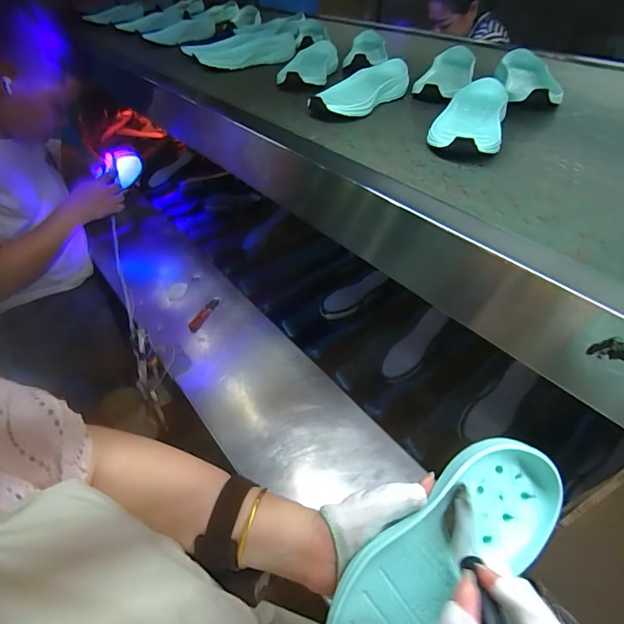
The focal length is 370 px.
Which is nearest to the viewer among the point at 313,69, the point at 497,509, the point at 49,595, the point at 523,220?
the point at 49,595

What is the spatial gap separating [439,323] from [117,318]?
827 millimetres

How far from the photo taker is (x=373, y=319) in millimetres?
874

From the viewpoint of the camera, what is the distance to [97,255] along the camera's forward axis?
1025 millimetres

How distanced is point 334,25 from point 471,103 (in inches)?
31.85

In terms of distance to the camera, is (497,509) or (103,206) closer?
(497,509)

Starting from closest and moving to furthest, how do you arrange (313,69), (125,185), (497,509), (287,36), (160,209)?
(497,509) < (313,69) < (287,36) < (125,185) < (160,209)

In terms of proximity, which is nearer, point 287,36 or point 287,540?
point 287,540

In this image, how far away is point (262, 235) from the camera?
112.8 cm

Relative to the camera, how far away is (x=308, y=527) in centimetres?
28.9

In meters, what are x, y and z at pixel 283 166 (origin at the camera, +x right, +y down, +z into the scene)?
(-0.039, -0.200, 0.514)

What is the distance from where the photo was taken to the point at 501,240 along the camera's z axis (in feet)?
1.11

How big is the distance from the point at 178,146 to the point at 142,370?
1.25 meters

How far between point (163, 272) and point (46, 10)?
83.1 cm

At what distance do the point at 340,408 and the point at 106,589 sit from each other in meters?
0.53

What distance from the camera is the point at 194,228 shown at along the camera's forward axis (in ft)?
4.01

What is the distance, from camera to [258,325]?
2.735 feet

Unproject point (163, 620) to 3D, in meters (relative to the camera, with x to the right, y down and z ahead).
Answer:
(-0.078, 0.161, 0.196)

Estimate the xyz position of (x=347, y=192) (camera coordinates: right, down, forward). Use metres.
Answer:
(0.041, -0.140, 0.441)

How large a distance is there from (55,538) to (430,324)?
2.348ft

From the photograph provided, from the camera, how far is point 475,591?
216 millimetres

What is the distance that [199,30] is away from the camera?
104.3 cm

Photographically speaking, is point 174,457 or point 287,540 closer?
point 287,540
